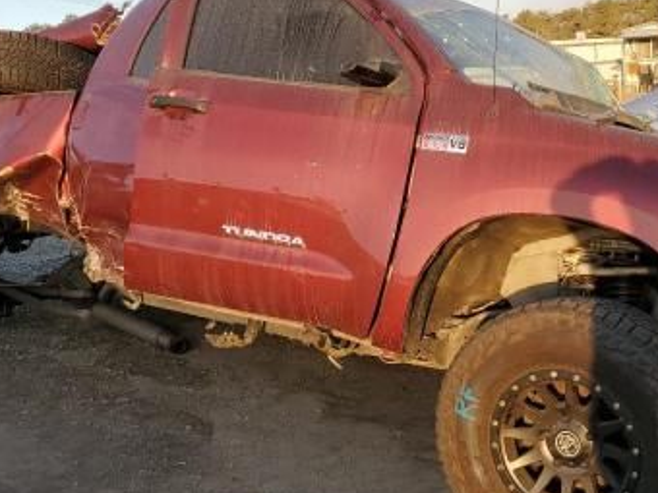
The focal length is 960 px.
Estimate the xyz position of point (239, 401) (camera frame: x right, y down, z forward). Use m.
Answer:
(-0.48, 0.83, 5.14)

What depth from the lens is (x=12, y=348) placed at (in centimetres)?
623

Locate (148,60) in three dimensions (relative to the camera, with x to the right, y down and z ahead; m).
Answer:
(-0.89, -0.91, 4.74)

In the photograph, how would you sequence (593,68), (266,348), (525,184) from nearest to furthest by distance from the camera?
(525,184)
(593,68)
(266,348)

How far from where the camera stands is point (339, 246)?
3.72m

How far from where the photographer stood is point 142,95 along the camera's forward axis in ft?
15.1

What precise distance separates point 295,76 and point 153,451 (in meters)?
1.89

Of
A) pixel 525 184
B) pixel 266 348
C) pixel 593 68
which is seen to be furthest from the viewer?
pixel 266 348

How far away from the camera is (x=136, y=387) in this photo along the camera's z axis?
5.43 metres

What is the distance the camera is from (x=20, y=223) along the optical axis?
6223 millimetres

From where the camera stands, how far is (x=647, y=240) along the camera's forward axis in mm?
3226

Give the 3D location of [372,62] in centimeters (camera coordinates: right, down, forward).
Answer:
(17, -71, 368)

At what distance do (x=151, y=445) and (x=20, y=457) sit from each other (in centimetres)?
60

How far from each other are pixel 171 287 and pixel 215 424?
916mm

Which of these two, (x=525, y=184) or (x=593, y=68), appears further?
(x=593, y=68)

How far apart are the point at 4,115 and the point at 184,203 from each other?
5.42 ft

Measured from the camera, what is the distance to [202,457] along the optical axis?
4.46 meters

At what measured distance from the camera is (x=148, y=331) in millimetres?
5299

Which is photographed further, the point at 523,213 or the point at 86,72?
the point at 86,72

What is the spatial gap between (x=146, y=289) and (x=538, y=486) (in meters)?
2.02

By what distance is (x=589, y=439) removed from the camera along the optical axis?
10.5 ft

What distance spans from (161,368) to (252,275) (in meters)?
1.97

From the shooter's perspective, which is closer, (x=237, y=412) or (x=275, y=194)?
(x=275, y=194)
